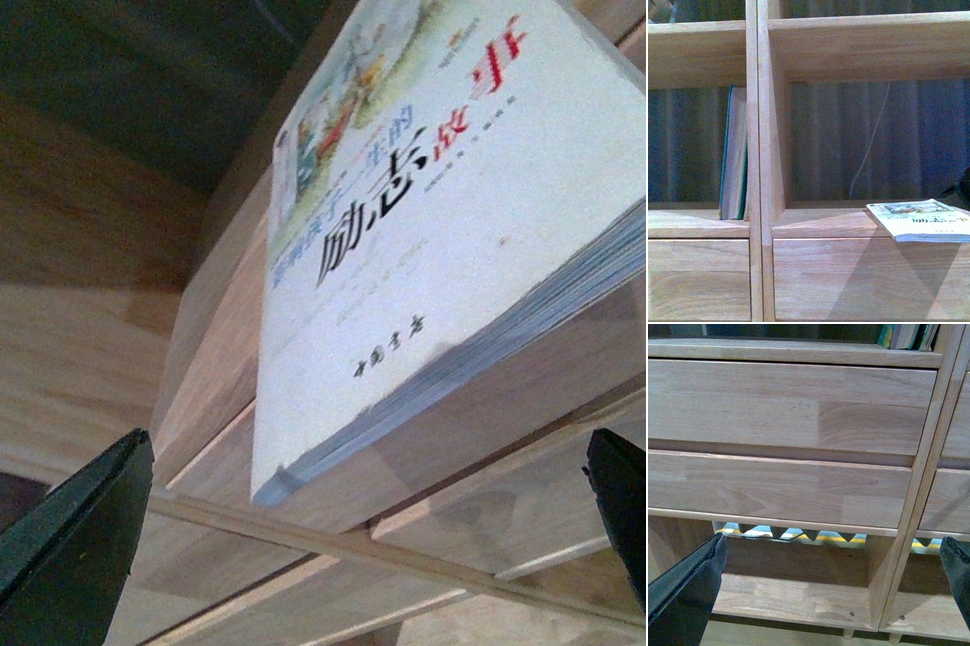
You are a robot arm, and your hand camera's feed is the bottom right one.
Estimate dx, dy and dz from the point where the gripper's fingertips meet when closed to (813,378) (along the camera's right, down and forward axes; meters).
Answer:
(-0.002, -0.177, 0.288)

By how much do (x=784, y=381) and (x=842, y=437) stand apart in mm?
123

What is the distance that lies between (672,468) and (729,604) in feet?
1.53

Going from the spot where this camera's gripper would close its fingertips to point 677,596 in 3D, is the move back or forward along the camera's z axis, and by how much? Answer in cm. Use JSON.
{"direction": "back", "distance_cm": 3.2}

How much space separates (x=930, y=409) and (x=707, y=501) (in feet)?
1.43

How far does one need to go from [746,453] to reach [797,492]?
0.381 feet

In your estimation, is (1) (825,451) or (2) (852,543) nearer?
(1) (825,451)

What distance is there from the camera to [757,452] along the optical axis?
476 mm

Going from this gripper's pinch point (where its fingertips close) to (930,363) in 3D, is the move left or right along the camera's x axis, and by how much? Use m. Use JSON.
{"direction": "right", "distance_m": 0.157}

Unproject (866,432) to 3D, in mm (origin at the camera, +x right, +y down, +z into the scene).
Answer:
(91, -82, 424)

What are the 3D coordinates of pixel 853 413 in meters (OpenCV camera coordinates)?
(0.068, -0.108, 0.410)

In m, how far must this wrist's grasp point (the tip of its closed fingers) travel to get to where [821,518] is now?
0.43

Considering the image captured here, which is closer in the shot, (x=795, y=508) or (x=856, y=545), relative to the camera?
(x=795, y=508)

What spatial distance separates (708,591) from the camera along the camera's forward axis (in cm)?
8.6

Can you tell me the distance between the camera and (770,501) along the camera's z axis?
52.0 centimetres

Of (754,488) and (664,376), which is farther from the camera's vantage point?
(754,488)

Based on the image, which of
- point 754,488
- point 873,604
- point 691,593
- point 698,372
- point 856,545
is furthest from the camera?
point 856,545

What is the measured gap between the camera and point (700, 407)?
1.419 ft

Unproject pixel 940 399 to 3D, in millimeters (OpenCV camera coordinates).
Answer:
(190, -124, 385)

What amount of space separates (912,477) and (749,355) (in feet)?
1.06

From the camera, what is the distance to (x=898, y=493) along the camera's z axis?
479 mm

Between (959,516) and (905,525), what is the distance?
9.8 cm

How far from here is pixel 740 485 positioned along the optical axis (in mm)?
507

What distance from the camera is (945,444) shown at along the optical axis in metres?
0.42

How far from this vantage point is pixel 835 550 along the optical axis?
975mm

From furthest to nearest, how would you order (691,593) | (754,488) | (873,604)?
(873,604), (754,488), (691,593)

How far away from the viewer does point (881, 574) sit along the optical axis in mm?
652
